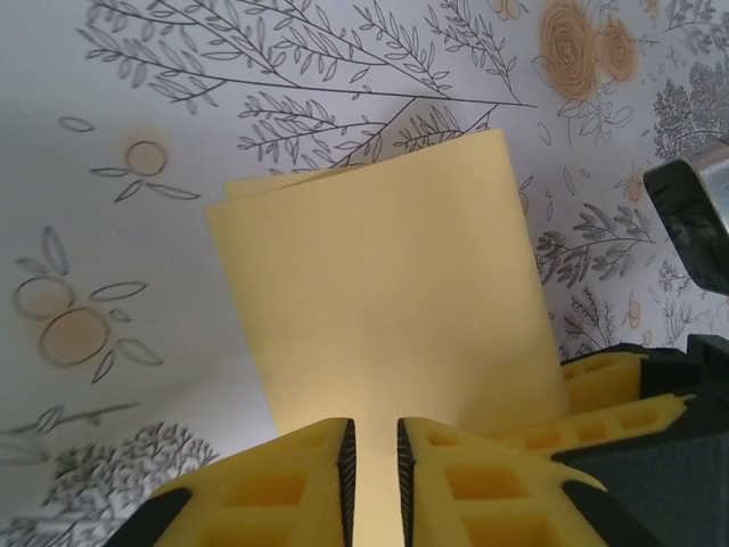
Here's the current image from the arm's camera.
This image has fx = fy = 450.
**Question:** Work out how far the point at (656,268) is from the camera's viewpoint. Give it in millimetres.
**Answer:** 234 millimetres.

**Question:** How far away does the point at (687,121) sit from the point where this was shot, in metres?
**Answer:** It's roughly 0.256 metres from the lens.

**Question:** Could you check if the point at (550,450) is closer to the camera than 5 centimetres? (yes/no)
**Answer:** no

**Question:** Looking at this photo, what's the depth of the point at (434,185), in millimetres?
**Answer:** Close to 135 millimetres.

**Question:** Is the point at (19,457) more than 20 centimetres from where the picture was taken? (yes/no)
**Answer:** no

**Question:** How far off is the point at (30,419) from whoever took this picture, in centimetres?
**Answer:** Roughly 9.0 centimetres from the viewpoint.

